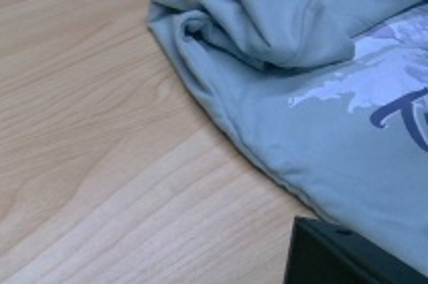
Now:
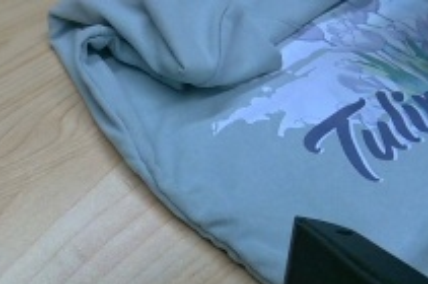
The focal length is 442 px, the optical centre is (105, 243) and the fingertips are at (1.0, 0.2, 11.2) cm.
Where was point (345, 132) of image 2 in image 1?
[409, 114]
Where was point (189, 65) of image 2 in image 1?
[275, 45]
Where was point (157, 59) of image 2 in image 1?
[245, 41]
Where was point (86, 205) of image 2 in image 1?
[178, 153]
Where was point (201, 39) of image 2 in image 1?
[287, 23]
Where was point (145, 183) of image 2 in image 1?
[229, 139]
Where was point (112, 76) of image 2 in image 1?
[205, 53]
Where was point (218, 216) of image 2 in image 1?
[293, 165]
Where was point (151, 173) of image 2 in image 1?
[236, 129]
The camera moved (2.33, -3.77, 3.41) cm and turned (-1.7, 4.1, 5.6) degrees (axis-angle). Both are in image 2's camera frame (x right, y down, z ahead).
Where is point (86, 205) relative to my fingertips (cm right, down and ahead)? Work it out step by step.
Match in image 1: (178, 153)
Lens distortion: small
Corrected for the turn = (178, 153) rotated by (1.7, -4.1, -5.6) degrees = (137, 135)
Shift in y = 135 - 205 = -70 px
Pixels from centre = 135 - 243 = -108 px
Depth = (focal length * move down - pixels from centre * move ahead) / shift = (442 * (-3.77) - (-108) * 3.41) / (-70) = (-1666.34 - (-368.28)) / (-70) = -1298.06 / (-70) = 18.5 cm
Right of the camera = (x - centre x) * depth / focal length = (86 - 105) * 18.5 / 442 = -0.8 cm
Down from the camera = (y - centre y) * depth / focal length = (205 - 243) * 18.5 / 442 = -1.6 cm
Offset = (right, down, depth) - fingertips = (-0.8, -1.6, 18.5) - (1.0, 0.2, 11.2) = (-1.8, -1.8, 7.3) cm
Between the fingers? no
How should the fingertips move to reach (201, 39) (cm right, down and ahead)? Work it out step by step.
Match in image 1: (287, 23)
Lens distortion: small
Corrected for the turn = (287, 23) rotated by (1.7, -4.1, -5.6) degrees = (231, -3)
Shift in y = -3 - 39 = -42 px
Pixels from centre = -3 - 243 = -246 px
Depth = (focal length * move down - pixels from centre * move ahead) / shift = (442 * (-3.77) - (-246) * 3.41) / (-42) = (-1666.34 - (-838.86)) / (-42) = -827.48 / (-42) = 19.7 cm
Right of the camera = (x - centre x) * depth / focal length = (201 - 105) * 19.7 / 442 = 4.3 cm
Down from the camera = (y - centre y) * depth / focal length = (39 - 243) * 19.7 / 442 = -9.1 cm
Offset = (right, down, depth) - fingertips = (4.3, -9.1, 19.7) - (1.0, 0.2, 11.2) = (3.3, -9.3, 8.5) cm
Between the fingers? no
